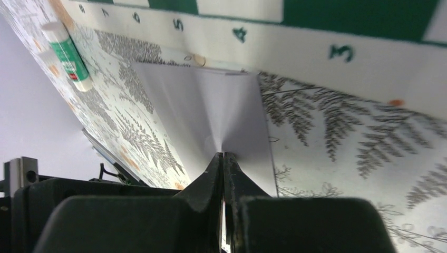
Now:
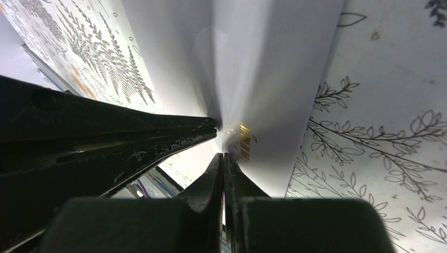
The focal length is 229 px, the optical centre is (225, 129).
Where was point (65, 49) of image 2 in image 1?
[117, 136]
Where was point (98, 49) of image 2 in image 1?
[143, 138]
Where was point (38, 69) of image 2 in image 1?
[92, 146]
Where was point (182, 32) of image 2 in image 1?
[196, 136]
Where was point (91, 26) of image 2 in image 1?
[139, 125]
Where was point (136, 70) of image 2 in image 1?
[170, 153]
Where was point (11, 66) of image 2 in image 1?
[73, 147]
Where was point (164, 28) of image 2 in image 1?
[185, 132]
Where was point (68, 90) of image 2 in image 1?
[116, 162]
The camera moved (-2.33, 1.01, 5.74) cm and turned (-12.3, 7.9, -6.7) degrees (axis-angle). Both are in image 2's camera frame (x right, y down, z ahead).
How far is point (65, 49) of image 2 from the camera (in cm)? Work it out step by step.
In image 1: (117, 136)
Lens distortion: small
Without the rotation = (117, 136) rotated by (12.3, -7.9, 6.7) degrees = (75, 69)
Parallax in y = 69 - 49 = 20 px
Pixels from centre = 69 - 129 = -60 px
Depth = (focal length * move down - pixels from centre * move ahead) / parallax = (229 * 1.01 - (-60) * 5.74) / 20 = (231.29 - (-344.4)) / 20 = 575.69 / 20 = 28.8 cm
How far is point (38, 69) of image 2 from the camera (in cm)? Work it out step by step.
In image 1: (92, 146)
Lens distortion: small
Without the rotation = (92, 146) rotated by (12.3, -7.9, 6.7) degrees = (45, 76)
Parallax in x = 45 - 38 = 7 px, too small to triangulate
Depth ≈ 61.8 cm
